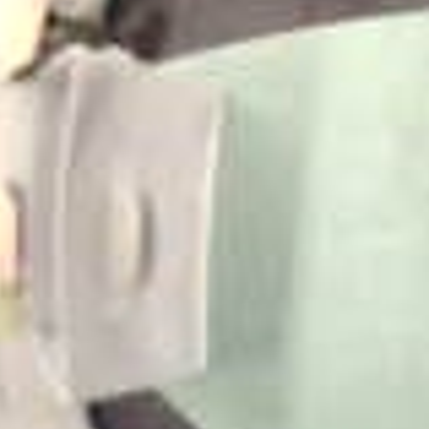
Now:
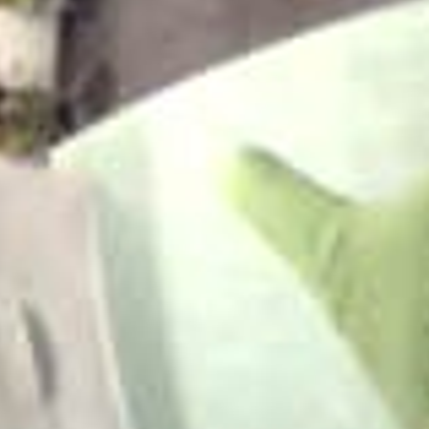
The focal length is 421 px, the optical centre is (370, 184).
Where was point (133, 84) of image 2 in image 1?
[188, 35]
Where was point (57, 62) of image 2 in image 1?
[109, 0]
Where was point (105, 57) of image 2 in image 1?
[161, 4]
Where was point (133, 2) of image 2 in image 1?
out of view
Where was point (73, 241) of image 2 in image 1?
[196, 142]
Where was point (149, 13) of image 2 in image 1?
out of view
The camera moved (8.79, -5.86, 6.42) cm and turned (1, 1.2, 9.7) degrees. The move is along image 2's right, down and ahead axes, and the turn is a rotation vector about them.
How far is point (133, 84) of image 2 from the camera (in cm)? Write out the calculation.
Same point in image 1: (188, 35)
Lens distortion: too large to triangulate
Depth ≈ 178.9 cm
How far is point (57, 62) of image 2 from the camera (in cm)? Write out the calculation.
Same point in image 1: (109, 0)
Lens distortion: too large to triangulate
Depth ≈ 239.0 cm
